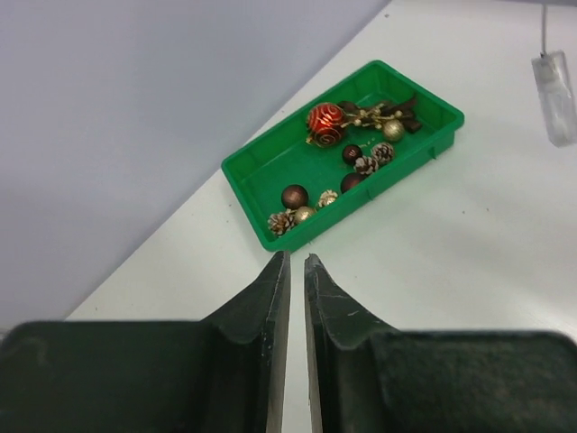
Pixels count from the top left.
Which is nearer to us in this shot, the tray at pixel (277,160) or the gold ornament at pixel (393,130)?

gold ornament

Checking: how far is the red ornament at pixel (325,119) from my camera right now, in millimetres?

635

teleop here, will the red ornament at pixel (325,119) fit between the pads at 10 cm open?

Yes

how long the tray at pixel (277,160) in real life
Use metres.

0.369

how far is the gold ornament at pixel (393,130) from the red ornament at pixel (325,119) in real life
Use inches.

4.7

